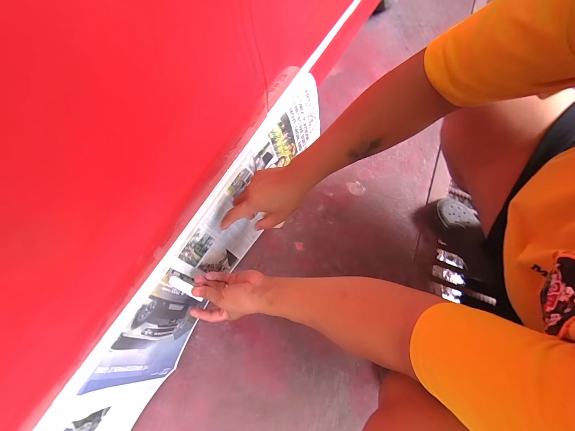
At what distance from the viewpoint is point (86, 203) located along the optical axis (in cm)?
57.6

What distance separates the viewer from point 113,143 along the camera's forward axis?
546 millimetres

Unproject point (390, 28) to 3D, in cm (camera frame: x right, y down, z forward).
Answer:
(45.5, -82.9, 107.8)

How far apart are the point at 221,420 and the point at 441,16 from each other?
64.17 inches

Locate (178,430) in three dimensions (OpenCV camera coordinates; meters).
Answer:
(-0.242, 0.476, 0.539)

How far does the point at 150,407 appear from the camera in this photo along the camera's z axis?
1.847ft

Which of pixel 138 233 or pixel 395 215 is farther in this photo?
pixel 395 215

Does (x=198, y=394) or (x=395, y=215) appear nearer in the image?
(x=198, y=394)

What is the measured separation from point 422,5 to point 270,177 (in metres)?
1.26

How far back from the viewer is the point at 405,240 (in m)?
0.69

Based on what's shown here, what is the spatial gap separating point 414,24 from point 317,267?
1126mm

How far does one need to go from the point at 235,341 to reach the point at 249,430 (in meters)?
0.18

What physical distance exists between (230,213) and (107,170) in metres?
0.37

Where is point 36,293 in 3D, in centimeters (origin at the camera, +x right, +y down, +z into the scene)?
(-54.5, 17.0, 52.9)

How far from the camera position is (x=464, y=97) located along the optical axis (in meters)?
0.28

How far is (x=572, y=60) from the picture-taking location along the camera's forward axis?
217 millimetres

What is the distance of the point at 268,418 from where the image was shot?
1.782 ft

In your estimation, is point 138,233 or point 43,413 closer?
point 43,413

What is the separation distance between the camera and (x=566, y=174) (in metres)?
0.23

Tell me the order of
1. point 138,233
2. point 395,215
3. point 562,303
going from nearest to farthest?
point 562,303
point 138,233
point 395,215

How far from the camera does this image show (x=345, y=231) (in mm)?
711

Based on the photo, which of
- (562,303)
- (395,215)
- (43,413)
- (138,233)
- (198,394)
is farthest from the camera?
(395,215)

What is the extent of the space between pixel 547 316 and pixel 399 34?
1.25 m
